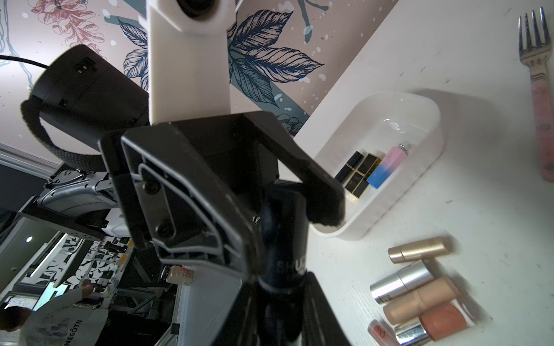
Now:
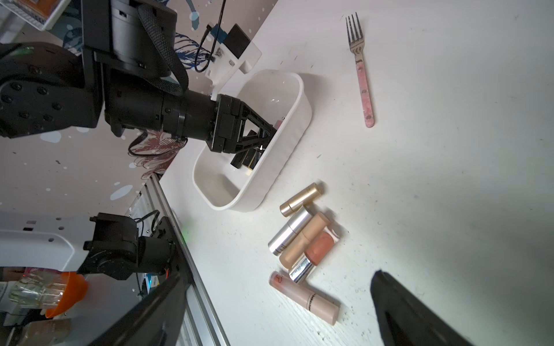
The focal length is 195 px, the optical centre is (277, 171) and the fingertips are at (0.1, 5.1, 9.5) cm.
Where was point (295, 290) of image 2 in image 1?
out of view
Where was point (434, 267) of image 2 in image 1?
out of view
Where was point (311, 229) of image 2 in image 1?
[431, 293]
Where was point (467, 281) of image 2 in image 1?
out of view
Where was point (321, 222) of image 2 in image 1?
[448, 290]
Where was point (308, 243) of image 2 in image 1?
[426, 309]
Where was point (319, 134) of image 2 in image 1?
[453, 171]
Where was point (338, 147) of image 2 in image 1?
[483, 197]
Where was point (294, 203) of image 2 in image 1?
[409, 252]
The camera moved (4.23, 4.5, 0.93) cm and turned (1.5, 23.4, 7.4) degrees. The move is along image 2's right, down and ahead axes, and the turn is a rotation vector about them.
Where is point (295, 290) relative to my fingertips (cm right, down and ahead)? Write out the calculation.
Match in image 1: out of view, so can't triangulate
Depth by eye: about 23.6 cm
Right of the camera: about 2.1 cm
Down from the camera: about 13.5 cm
From the fingertips = (right, down, depth) - fingertips = (2.1, 13.5, 23.6) - (0.1, 5.1, 9.5) = (2.0, 8.4, 14.1) cm
Between the fingers? no
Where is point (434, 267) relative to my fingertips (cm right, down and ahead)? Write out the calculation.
Match in image 1: out of view, so can't triangulate
Depth by eye: about 19.0 cm
Right of the camera: about 15.3 cm
Down from the camera: about 8.8 cm
From the fingertips = (right, down, depth) - fingertips = (15.3, 8.8, 19.0) - (0.1, 5.1, 9.5) = (15.2, 3.7, 9.5) cm
Between the fingers? no
